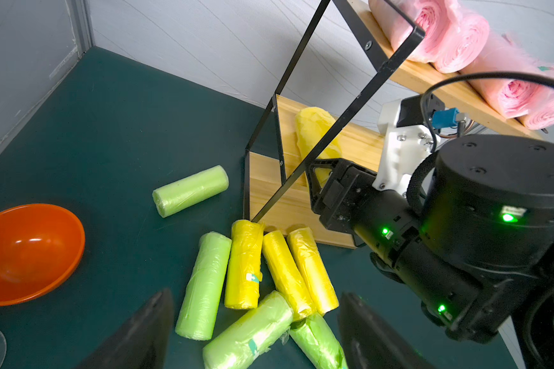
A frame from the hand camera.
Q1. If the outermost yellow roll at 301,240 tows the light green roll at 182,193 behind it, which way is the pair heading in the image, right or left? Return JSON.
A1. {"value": "right"}

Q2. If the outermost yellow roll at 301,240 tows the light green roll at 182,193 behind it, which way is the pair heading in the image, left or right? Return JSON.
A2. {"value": "right"}

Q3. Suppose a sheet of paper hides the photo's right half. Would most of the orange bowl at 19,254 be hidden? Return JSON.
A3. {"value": "no"}

